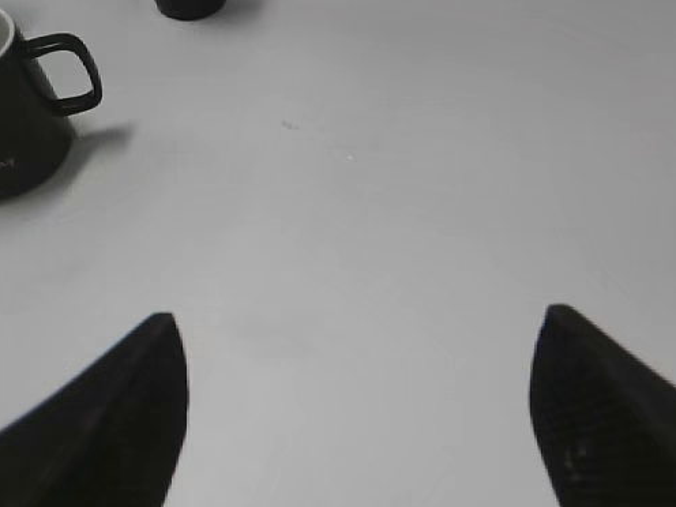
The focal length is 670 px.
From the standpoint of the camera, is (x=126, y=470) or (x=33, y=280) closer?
(x=126, y=470)

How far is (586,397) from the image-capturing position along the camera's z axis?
98 mm

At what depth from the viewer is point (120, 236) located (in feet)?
1.315

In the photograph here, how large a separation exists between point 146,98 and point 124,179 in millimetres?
77

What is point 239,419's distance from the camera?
1.086ft

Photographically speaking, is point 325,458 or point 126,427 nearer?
point 126,427

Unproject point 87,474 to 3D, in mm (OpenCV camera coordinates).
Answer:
(-29, 26, 82)

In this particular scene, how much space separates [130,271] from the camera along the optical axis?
0.385 metres

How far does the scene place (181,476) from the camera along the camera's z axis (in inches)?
12.43

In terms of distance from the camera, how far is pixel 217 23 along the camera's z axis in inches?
20.71

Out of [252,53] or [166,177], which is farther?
[252,53]

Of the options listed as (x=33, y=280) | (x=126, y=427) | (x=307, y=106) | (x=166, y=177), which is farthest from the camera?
(x=307, y=106)

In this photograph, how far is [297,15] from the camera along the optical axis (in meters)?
0.530

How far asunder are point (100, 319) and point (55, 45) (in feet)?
0.539

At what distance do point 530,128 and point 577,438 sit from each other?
37.5 cm

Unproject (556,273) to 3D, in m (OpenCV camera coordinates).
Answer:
(0.125, 0.011, 0.377)

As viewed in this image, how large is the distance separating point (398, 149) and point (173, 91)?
0.551 ft

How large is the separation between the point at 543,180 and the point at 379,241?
4.57 inches

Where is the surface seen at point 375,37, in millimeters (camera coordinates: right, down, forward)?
(29, -167, 512)

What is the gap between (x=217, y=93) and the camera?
0.476m

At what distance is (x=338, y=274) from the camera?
38.0cm

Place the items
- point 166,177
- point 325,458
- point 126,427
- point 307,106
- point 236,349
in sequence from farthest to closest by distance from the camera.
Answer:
point 307,106 > point 166,177 > point 236,349 > point 325,458 > point 126,427

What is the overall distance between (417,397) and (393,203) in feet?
0.418
